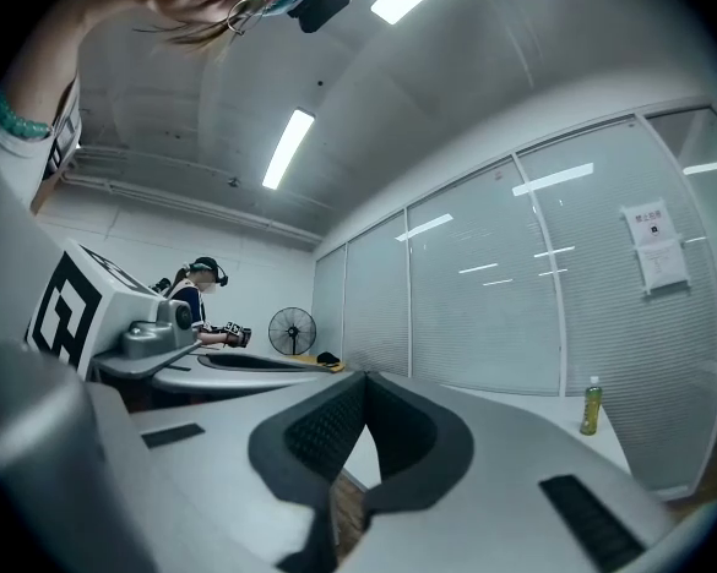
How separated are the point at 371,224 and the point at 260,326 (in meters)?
2.30

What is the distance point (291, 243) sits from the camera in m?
3.31

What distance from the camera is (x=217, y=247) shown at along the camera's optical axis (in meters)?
2.66

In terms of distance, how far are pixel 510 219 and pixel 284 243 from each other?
10.878 feet

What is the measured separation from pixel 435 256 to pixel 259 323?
2.74 metres

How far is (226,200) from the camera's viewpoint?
104.73 inches

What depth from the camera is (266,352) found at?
2.72 metres

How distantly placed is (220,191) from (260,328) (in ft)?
8.15

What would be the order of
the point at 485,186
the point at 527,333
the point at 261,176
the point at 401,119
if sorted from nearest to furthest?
1. the point at 527,333
2. the point at 485,186
3. the point at 401,119
4. the point at 261,176

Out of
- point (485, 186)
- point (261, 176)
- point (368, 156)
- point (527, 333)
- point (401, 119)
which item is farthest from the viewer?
point (261, 176)

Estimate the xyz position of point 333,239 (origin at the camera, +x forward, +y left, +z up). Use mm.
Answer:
(2851, 390, 743)

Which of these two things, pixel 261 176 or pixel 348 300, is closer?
pixel 348 300

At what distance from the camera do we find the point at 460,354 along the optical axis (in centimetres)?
111.2

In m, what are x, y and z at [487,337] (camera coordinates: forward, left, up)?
(0.988, -0.803, -0.324)

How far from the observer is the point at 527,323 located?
0.80 m

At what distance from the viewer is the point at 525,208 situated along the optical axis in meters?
0.85

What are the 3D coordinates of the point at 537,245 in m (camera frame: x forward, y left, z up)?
(0.791, -1.036, 0.237)

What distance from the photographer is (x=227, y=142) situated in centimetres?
195.8

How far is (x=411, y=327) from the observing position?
147.4 cm

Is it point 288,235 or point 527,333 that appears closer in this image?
point 527,333

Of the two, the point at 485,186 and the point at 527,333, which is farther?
the point at 485,186

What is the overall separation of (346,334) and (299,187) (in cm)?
248.7

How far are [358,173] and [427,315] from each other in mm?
2311
